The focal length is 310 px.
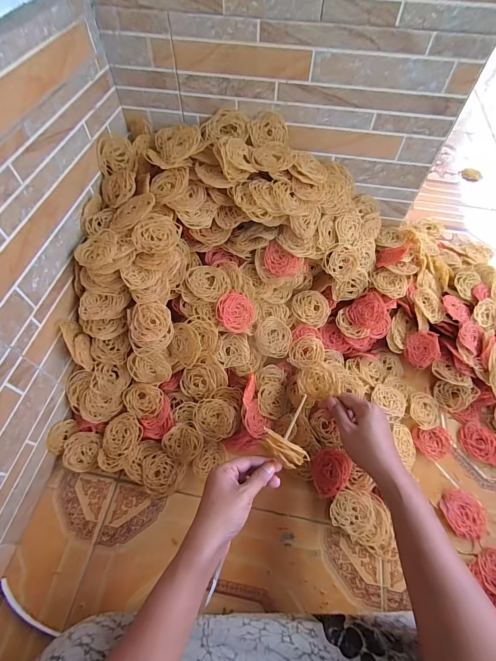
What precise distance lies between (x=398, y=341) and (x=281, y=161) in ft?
1.171

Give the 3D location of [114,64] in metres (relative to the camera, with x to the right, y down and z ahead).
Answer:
(-0.196, -0.389, 0.458)

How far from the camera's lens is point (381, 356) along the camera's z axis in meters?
0.580

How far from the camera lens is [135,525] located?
44.9cm

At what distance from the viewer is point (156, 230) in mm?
429

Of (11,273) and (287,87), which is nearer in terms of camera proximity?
(11,273)

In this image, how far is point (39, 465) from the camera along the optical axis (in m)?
0.450

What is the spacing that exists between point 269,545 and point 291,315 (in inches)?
13.52

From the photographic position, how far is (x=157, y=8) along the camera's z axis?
1.304ft

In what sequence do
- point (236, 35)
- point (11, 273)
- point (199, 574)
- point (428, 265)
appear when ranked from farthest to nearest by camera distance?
1. point (428, 265)
2. point (236, 35)
3. point (11, 273)
4. point (199, 574)

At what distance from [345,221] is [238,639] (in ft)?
1.871

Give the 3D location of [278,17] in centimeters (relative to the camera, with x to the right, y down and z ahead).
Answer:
(3.7, -38.4, 38.4)

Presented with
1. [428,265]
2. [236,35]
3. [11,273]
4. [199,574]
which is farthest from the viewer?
[428,265]

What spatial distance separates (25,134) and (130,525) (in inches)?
20.04

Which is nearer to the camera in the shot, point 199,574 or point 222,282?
point 199,574

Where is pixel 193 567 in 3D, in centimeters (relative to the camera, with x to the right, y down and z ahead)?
(-5.4, 23.4, 31.0)

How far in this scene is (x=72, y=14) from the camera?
1.235ft

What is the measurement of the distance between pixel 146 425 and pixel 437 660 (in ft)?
1.373

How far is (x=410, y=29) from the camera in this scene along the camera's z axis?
374 mm

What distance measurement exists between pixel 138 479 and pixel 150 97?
0.589 meters

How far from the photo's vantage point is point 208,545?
12.58 inches

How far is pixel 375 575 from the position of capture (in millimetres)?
423

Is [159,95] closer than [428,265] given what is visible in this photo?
Yes
